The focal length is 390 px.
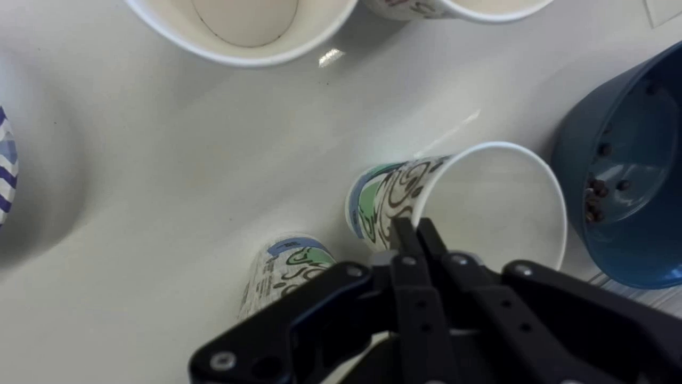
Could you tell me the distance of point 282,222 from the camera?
278mm

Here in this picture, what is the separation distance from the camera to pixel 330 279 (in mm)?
116

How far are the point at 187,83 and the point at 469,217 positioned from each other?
0.18 metres

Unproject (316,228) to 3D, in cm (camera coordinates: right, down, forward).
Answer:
(-2.0, 2.5, 28.6)

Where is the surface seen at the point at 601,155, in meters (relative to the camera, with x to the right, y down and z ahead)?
(0.209, -0.032, 0.318)

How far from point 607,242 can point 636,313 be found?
27.0 cm

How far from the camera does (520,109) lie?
29.2 centimetres

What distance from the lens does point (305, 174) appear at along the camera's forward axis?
27.1cm

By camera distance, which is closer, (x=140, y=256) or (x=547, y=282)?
(x=547, y=282)

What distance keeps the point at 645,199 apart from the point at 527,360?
0.35 metres

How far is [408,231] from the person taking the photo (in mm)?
151

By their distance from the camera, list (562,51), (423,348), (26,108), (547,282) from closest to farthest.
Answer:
(423,348) < (547,282) < (26,108) < (562,51)

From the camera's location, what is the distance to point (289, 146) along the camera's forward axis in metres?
0.26

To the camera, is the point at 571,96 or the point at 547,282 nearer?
the point at 547,282

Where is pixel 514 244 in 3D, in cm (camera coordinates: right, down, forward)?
(8.9, 2.6, 20.4)

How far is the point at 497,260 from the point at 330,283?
0.13m

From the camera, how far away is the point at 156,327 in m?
0.28

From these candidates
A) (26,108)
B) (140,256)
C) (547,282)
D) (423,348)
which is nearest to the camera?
(423,348)

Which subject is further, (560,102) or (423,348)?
(560,102)

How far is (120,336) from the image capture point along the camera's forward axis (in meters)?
0.28

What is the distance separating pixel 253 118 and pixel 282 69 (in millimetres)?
36

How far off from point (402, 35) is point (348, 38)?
0.04 meters

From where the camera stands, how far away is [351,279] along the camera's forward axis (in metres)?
0.12
